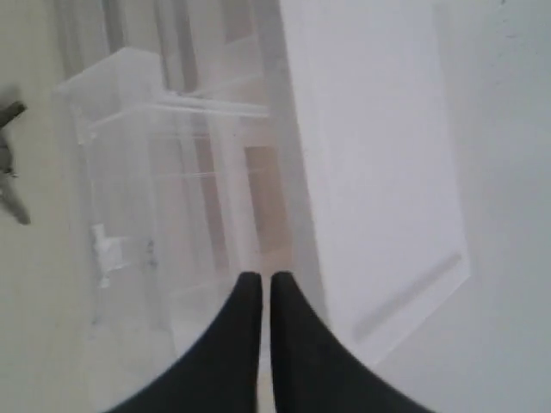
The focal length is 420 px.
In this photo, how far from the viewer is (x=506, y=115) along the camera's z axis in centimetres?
46.1

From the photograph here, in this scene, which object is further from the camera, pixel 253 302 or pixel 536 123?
pixel 536 123

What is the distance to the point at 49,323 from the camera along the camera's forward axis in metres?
0.336

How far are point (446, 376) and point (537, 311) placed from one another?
13.9cm

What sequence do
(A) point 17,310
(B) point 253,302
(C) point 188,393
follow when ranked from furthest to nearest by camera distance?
(A) point 17,310
(B) point 253,302
(C) point 188,393

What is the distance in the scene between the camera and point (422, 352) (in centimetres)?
54.1

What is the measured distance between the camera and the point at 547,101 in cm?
43.6

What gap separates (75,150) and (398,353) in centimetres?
46.0

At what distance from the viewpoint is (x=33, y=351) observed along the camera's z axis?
32.5cm

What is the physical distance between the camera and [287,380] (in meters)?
0.075

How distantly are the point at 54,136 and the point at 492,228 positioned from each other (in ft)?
1.477

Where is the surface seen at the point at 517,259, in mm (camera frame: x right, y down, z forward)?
(264, 76, 463)

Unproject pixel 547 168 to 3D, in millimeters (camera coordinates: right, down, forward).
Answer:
(280, -22, 440)

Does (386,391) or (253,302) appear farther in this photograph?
(253,302)

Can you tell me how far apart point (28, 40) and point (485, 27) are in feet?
1.470

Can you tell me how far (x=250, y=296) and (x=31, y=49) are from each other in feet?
1.082

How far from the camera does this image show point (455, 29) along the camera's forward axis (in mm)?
488

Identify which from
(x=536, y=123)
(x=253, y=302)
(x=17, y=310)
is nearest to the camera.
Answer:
(x=253, y=302)

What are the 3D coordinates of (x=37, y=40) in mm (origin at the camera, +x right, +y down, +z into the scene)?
(-188, -118, 341)

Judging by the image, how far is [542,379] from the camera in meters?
0.455

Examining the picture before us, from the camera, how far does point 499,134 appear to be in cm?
46.6

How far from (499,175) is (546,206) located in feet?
0.179

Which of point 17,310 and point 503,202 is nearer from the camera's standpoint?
point 17,310
